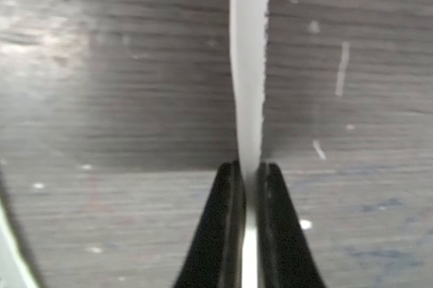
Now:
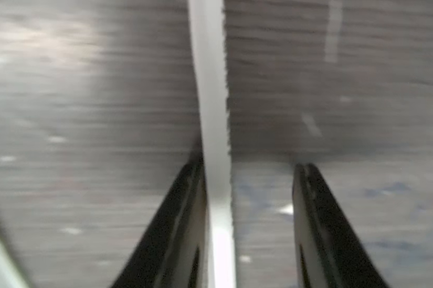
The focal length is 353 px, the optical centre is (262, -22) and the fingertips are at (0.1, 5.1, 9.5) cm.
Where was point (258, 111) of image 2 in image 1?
[274, 138]
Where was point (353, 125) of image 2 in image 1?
[356, 149]
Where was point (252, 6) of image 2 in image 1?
[273, 47]
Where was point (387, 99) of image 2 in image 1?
[386, 126]
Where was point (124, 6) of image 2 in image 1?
[158, 48]
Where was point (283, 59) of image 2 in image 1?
[297, 93]
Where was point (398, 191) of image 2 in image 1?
[391, 206]
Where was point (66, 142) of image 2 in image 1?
[96, 170]
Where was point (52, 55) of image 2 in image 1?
[87, 91]
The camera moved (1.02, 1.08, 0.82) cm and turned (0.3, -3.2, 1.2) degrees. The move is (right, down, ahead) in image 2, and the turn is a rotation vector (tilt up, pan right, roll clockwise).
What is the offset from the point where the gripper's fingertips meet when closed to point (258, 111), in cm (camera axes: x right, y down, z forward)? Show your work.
Same point in image 1: (274, 138)
Lens distortion: small
With the camera's turn undone = (274, 138) rotated by (-0.3, 3.2, -1.2) degrees = (297, 140)
Shift in x = 297 − 258 = 39 px
Pixels from centre = 297 − 262 = 35 px
Depth = (focal length × move right − pixels from centre × move ahead) / shift = (353 × 1.02 − 35 × 0.82) / 39 = (360.06 − 28.7) / 39 = 331.36 / 39 = 8.5 cm
Right of the camera ≈ -0.1 cm
Down from the camera ≈ 3.0 cm
From the fingertips = (right, down, depth) − fingertips = (-0.1, 3.0, 8.5) − (0.1, 5.1, 9.5) = (-0.2, -2.1, -1.0) cm
Between the fingers? no
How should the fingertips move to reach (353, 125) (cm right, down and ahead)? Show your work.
Same point in image 1: (356, 149)
Lens distortion: small
With the camera's turn undone = (356, 149) rotated by (-0.3, 3.2, -1.2) degrees = (381, 152)
Shift in x = 381 − 353 = 28 px
Pixels from centre = 381 − 262 = 119 px
Depth = (focal length × move right − pixels from centre × move ahead) / shift = (353 × 1.02 − 119 × 0.82) / 28 = (360.06 − 97.58) / 28 = 262.48 / 28 = 9.4 cm
Right of the camera ≈ 2.4 cm
Down from the camera ≈ 3.6 cm
From the fingertips = (right, down, depth) − fingertips = (2.4, 3.6, 9.4) − (0.1, 5.1, 9.5) = (2.3, -1.5, -0.1) cm
Between the fingers? maybe
